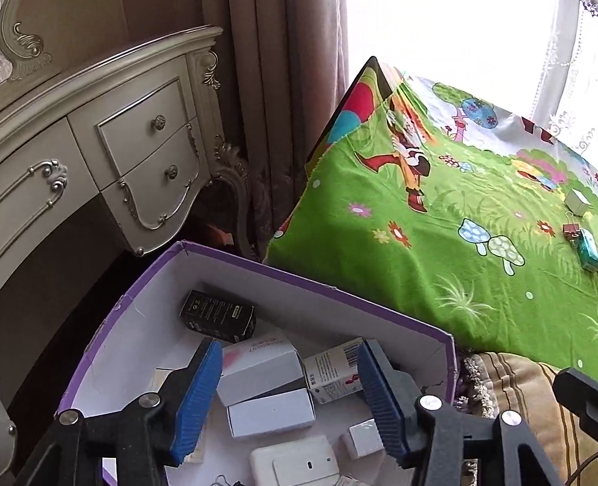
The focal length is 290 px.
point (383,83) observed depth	42 cm
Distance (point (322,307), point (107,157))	40 cm
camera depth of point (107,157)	39 cm
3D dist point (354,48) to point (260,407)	80 cm
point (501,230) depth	33 cm
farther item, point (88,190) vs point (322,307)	Point (88,190)
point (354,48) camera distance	64 cm
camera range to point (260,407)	25 cm
